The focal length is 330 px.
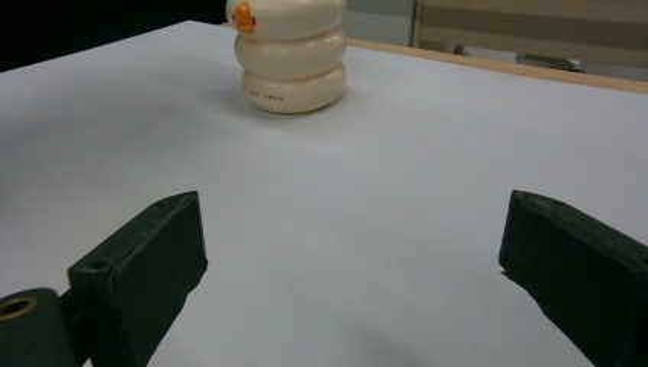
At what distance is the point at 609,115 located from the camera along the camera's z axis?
277 millimetres

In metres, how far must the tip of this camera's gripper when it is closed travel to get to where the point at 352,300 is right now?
0.068

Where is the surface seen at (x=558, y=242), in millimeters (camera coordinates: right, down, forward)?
(54, 14, 76)

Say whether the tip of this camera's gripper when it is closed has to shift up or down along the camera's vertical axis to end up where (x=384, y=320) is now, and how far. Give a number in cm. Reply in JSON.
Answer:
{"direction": "down", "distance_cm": 5.6}

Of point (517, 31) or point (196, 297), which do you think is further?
point (517, 31)

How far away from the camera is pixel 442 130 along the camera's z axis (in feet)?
0.898

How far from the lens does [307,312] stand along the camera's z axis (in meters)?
0.155

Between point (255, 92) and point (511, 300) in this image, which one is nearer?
point (511, 300)

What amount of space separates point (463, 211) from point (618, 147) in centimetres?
14.3

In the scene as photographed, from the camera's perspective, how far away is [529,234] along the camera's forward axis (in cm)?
8.4

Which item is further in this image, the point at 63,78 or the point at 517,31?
the point at 517,31

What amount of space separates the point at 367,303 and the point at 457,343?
0.041 m

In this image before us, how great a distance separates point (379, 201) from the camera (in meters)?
0.212

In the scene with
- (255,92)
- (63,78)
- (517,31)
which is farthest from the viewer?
(517,31)

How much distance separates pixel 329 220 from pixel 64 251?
155 millimetres

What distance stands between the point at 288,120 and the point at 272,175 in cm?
8.2

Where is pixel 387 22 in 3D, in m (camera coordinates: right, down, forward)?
(0.279, -0.700, 1.440)

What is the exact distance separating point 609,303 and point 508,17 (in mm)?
1445

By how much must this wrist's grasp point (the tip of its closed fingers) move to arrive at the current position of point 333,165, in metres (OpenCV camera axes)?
(-0.001, -0.019, 0.131)

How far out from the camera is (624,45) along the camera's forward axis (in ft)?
3.498

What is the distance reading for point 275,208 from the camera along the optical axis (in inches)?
8.33

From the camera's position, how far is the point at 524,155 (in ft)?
0.791

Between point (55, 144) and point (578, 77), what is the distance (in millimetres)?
547

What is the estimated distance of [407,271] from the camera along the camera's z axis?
170 millimetres

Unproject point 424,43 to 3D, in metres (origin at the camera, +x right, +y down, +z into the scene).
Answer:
(0.442, -0.613, 1.453)

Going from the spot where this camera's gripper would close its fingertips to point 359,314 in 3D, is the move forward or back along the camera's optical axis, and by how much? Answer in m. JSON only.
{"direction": "forward", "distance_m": 0.041}

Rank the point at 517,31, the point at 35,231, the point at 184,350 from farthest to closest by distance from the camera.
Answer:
1. the point at 517,31
2. the point at 35,231
3. the point at 184,350
